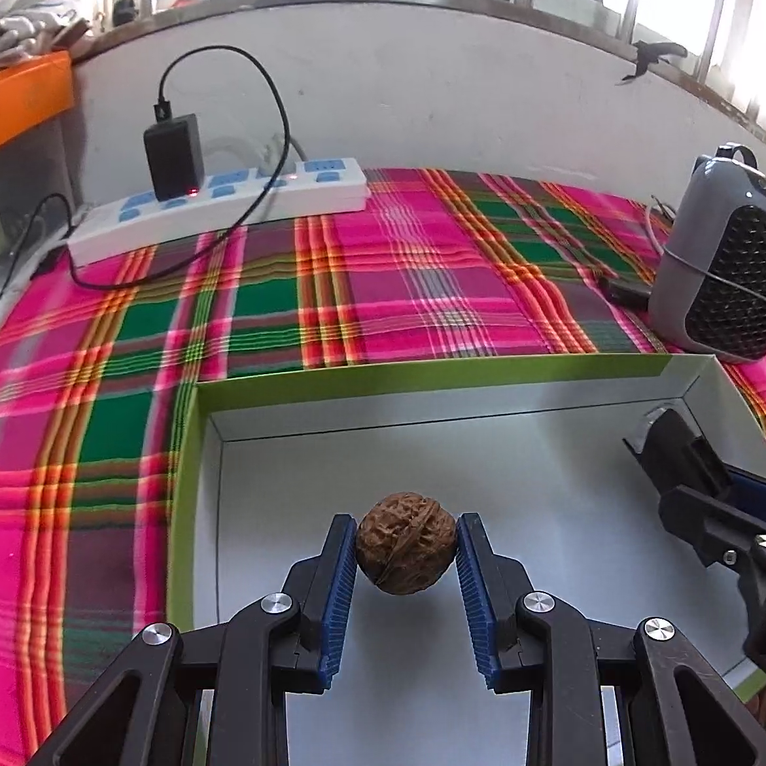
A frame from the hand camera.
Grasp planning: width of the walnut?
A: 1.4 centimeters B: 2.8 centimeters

B: 2.8 centimeters

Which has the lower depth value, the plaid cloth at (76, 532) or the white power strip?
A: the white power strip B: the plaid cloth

B: the plaid cloth

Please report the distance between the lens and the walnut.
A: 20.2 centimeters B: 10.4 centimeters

B: 10.4 centimeters

